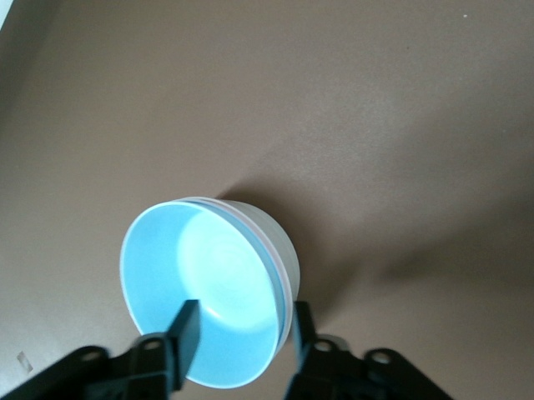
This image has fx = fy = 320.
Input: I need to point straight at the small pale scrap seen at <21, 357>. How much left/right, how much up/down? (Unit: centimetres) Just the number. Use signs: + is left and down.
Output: [32.2, 18.2]
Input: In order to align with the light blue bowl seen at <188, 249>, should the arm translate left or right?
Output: left
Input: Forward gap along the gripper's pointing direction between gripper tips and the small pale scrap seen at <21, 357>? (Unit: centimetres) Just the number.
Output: 25.3
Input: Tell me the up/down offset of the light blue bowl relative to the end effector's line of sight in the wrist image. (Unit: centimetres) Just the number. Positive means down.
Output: -1.2
